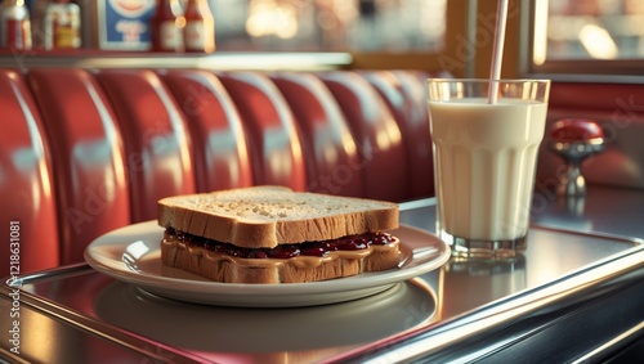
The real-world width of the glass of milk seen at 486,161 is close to 0.07 m.
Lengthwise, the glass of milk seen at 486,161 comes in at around 0.13 m.
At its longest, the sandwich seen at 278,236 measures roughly 0.14 m.
